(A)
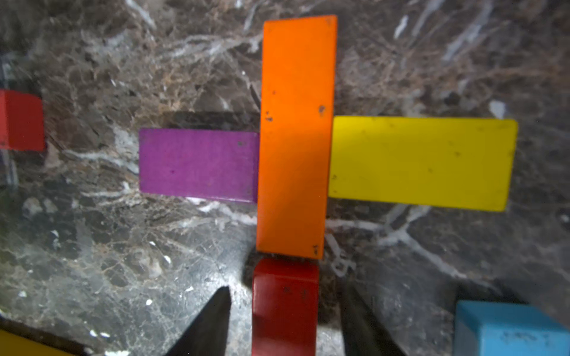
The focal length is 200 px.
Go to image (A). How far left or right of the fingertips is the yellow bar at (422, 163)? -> Right 2 in
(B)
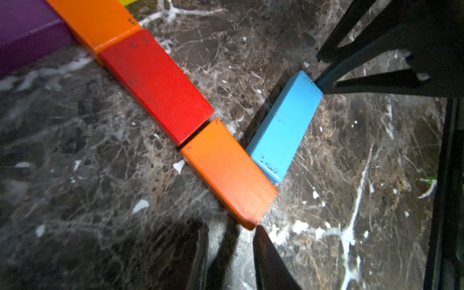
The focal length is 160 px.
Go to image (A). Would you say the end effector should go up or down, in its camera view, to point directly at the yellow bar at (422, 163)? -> Up
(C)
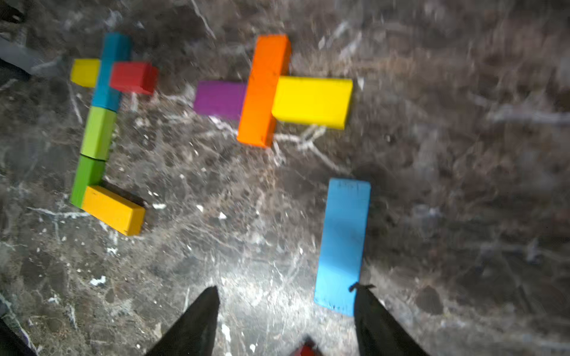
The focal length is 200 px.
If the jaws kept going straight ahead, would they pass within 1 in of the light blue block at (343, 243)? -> No
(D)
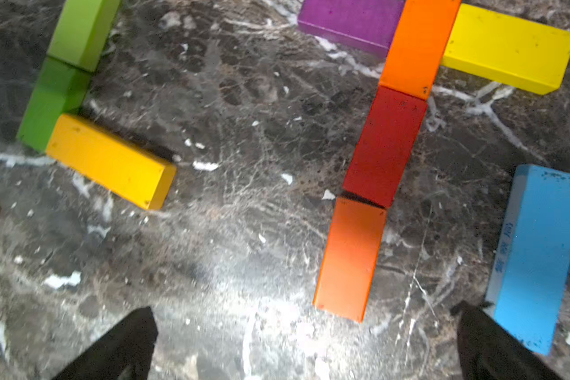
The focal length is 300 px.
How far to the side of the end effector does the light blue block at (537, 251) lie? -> Right 5 in
